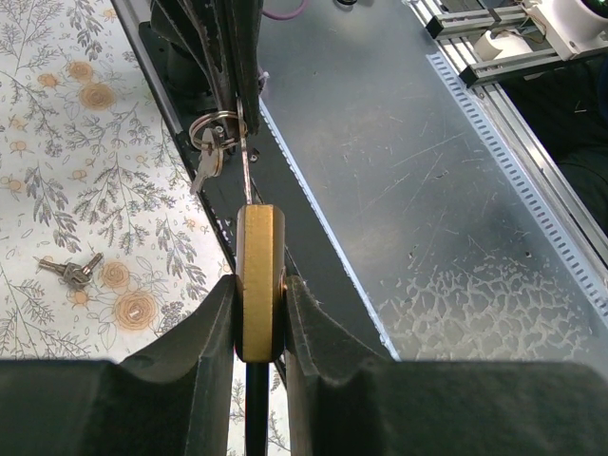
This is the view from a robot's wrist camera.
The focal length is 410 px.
Question: Of pixel (x=481, y=413) and pixel (x=32, y=86), which lies nearer to the camera?
Answer: Pixel (x=481, y=413)

Question: Of pixel (x=86, y=116) and pixel (x=412, y=68), which lies nearer to the camera?
Answer: Pixel (x=86, y=116)

Question: Give me the depth of pixel (x=43, y=36). I need it in centimeters.
Answer: 46.8 centimetres

Question: what depth is pixel (x=129, y=200) at
I need it in centimeters.
Answer: 43.1 centimetres

